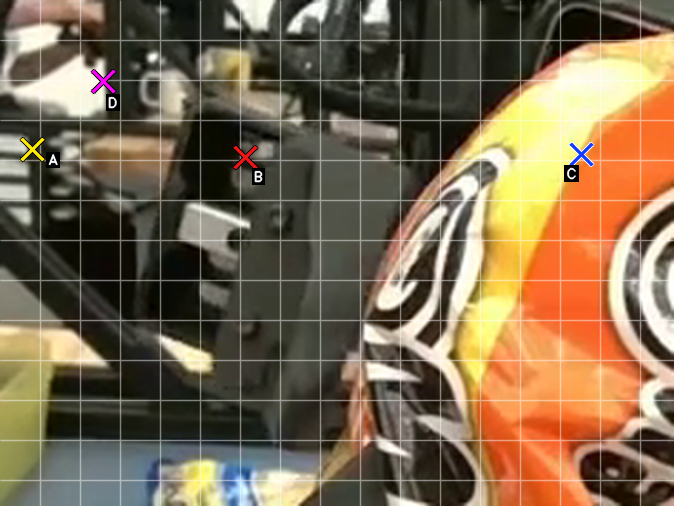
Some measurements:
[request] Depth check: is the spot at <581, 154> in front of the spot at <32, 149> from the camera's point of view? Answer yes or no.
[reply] yes
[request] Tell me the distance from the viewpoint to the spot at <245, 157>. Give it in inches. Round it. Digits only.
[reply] 9
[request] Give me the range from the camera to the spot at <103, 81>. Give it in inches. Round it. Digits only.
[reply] 65
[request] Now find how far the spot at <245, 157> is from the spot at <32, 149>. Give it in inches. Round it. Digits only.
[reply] 61
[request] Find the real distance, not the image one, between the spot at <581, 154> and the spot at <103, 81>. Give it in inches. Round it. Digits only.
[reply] 65
